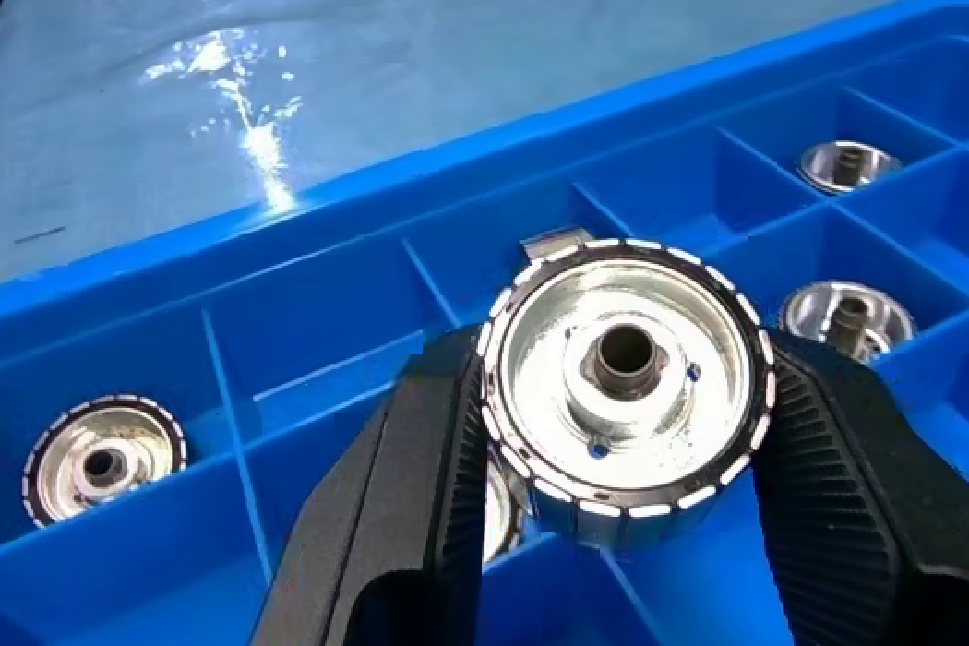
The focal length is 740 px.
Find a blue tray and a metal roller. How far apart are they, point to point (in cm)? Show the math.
Blue tray: at (268, 322), depth ≈ 18.5 cm
Metal roller: at (628, 362), depth ≈ 8.6 cm
Offset across the image ≈ 7.8 cm
Depth offset = 18.5 − 8.6 = 9.9 cm
Total distance = √(offset across the image² + depth offset²) = √(7.8² + 9.9²) = 12.6 cm
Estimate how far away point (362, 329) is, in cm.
19.9
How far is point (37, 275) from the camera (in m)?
0.168
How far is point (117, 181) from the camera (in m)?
0.329
